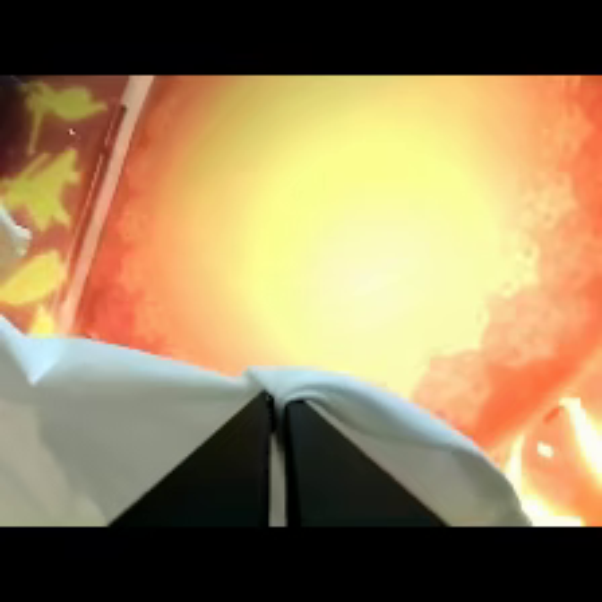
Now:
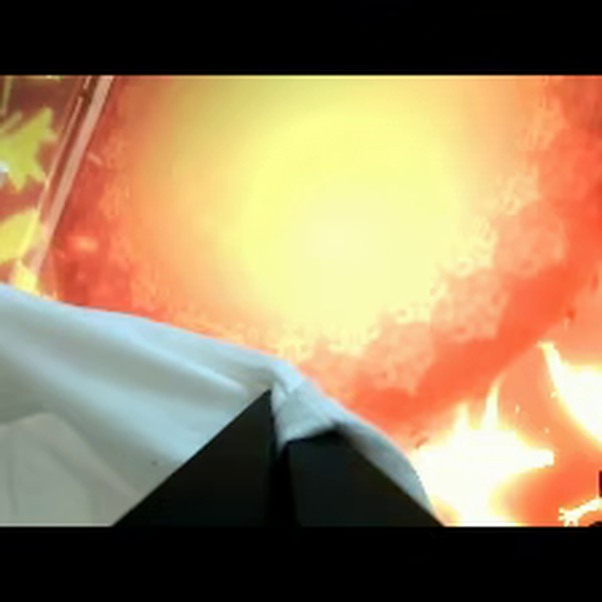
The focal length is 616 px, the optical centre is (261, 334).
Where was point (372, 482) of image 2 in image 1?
on the gripper
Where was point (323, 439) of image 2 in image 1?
on the gripper
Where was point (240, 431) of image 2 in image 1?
on the gripper
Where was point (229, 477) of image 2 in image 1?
on the gripper
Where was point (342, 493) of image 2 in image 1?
on the gripper
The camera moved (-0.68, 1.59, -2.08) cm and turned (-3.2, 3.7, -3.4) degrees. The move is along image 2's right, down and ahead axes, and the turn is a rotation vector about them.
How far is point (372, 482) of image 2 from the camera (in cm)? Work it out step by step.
Match in image 1: it moves with the camera, so can't triangulate
Depth by eye ≈ 11.3 cm
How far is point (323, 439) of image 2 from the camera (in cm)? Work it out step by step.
Match in image 1: it moves with the camera, so can't triangulate
Depth by eye ≈ 13.2 cm
